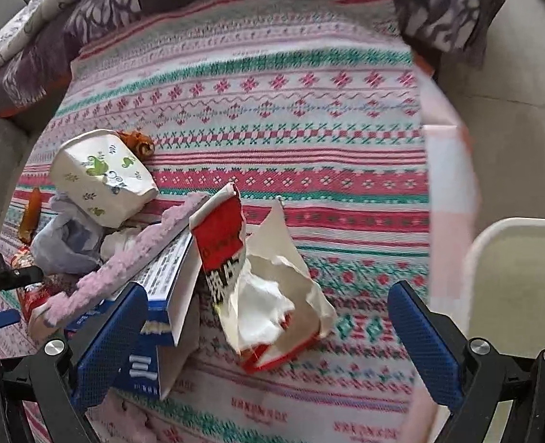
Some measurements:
which is deeper point <81, 25> or the purple fluffy strip at <135, 260>
Not visible? Then just say "not visible".
Point <81, 25>.
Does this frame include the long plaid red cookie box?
No.
